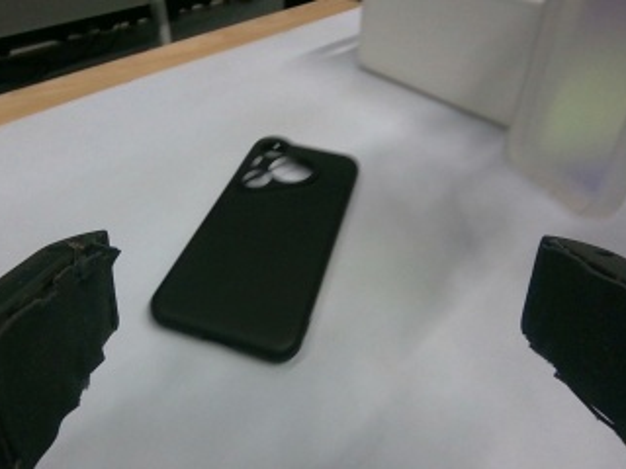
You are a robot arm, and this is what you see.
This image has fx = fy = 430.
viewer distance to the black phone case:
210 millimetres
the black phone case - width:
74 millimetres
